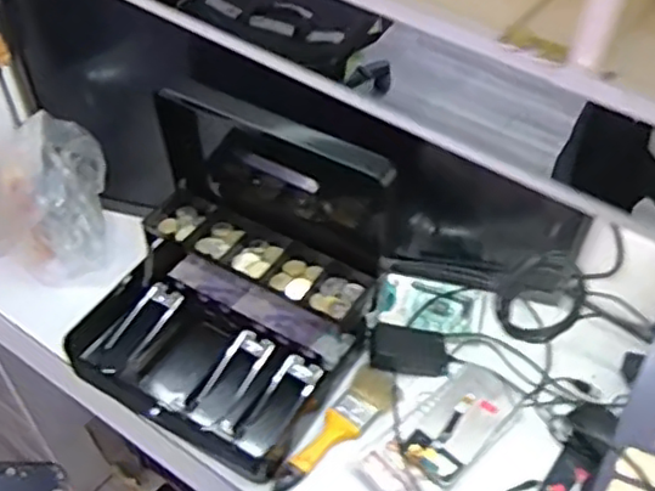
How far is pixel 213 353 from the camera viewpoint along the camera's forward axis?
2.997 feet

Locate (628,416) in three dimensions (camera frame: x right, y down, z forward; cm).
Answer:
(33.0, 18.7, 80.0)

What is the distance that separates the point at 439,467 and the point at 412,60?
178.4cm

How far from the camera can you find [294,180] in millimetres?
933

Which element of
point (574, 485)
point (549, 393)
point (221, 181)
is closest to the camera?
point (574, 485)

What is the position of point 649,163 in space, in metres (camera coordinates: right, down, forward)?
(0.464, -0.118, 1.067)

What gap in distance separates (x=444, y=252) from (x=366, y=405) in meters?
0.267

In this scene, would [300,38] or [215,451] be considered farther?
[300,38]

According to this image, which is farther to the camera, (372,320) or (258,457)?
(372,320)

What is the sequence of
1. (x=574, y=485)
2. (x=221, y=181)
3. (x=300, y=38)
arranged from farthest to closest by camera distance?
1. (x=300, y=38)
2. (x=221, y=181)
3. (x=574, y=485)

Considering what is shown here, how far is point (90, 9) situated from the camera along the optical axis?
98.3cm

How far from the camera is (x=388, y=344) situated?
36.53 inches

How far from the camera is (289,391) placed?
34.87 inches

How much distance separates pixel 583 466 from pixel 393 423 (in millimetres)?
224

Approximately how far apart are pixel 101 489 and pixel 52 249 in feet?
2.517

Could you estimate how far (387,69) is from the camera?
2.376 m

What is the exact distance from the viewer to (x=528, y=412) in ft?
2.894

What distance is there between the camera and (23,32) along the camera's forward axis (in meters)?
0.932

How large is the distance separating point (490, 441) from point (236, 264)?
0.365 m

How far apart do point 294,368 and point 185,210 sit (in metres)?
0.250

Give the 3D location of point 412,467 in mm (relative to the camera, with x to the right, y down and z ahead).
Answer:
(94, 245, 809)

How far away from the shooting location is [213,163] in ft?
3.387
